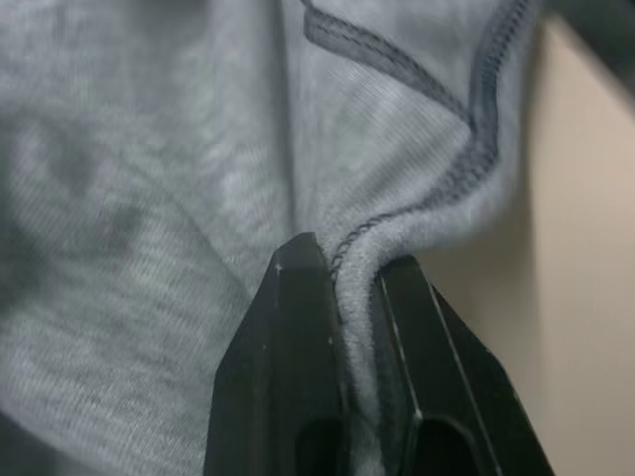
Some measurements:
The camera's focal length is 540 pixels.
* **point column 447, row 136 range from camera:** 100 millimetres
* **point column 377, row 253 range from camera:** 82 millimetres
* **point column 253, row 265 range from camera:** 94 millimetres
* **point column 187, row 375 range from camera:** 86 millimetres
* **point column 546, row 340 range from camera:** 122 millimetres
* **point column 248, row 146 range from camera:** 106 millimetres
